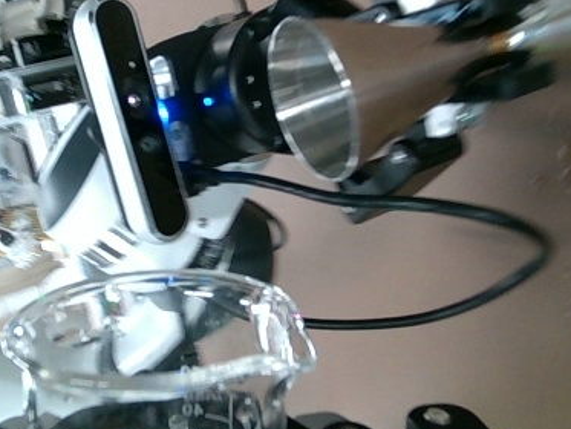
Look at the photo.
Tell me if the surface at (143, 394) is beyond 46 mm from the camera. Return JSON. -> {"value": true}
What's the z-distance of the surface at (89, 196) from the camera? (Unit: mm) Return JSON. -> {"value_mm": 270}
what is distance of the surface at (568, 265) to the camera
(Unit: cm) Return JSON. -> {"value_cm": 44.0}
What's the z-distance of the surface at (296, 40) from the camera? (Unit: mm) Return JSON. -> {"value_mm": 206}
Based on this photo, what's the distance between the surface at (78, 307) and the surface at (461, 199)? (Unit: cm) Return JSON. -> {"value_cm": 41.7}
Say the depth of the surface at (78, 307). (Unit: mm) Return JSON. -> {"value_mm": 141}
